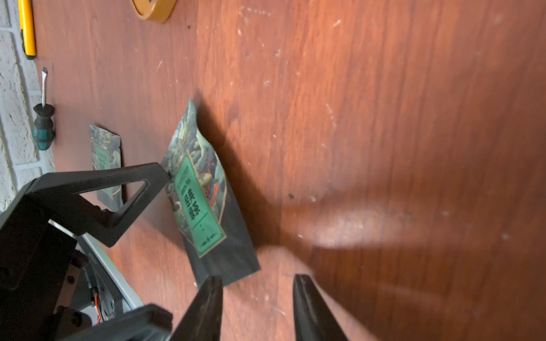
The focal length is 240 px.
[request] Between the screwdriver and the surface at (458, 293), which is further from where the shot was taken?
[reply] screwdriver
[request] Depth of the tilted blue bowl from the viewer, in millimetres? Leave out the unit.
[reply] not in the image
